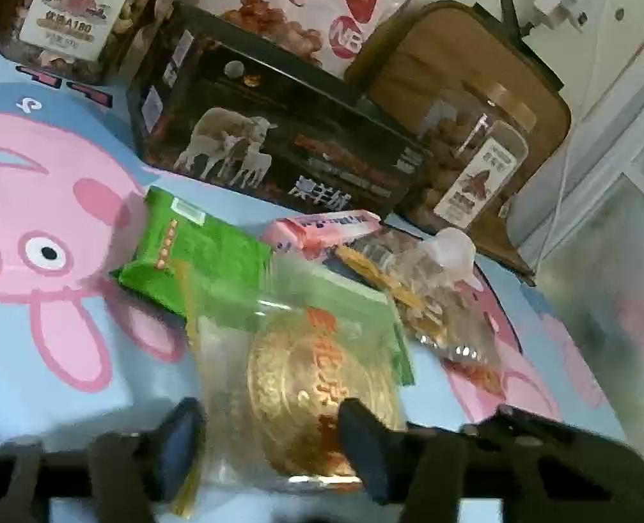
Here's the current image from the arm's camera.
For this image, is the camera closer to point (119, 334) or not, when compared with point (311, 63)? Return JSON.
=> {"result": true}
What's the 3D distance point (489, 345) to point (329, 385)? Measure in centimetres. Return JSON.
=> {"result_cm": 20.9}
Please tell me the depth of point (489, 345) as seen from the camera. Measure in centimetres. Return JSON.
=> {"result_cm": 32.7}
How far back is point (437, 212) relative to point (329, 385), as seen by the camera? Measure in centimetres. Return JSON.
=> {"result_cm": 30.9}
which is deeper point (445, 425) or point (283, 389)
Return JSON.
=> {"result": "point (445, 425)"}
I'm wondering how far point (119, 334) is from point (445, 425). Measure in centimetres. Return JSON.
=> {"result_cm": 17.8}
